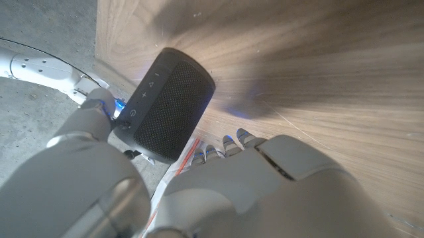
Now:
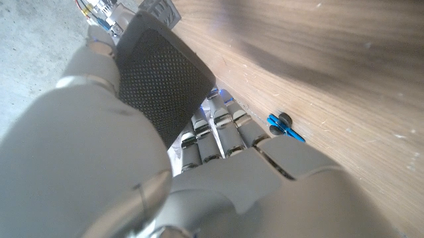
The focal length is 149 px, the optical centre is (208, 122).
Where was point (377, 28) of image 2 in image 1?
[252, 103]
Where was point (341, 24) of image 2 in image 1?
[241, 102]
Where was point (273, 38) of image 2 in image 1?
[222, 108]
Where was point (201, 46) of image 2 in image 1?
hidden
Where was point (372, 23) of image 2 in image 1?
[249, 102]
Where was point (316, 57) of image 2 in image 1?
[244, 113]
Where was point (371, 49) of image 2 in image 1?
[257, 109]
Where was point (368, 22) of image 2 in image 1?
[248, 101]
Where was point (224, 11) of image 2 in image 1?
hidden
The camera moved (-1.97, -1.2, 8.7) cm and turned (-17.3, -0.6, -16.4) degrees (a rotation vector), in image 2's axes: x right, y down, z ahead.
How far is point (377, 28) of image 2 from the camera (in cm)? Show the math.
Match in image 1: (252, 103)
Lens distortion: small, but non-square pixels can throw off triangulation
Depth: about 7.3 cm
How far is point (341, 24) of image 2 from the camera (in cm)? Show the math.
Match in image 1: (241, 102)
Lens distortion: small, but non-square pixels can throw off triangulation
Depth: about 8.4 cm
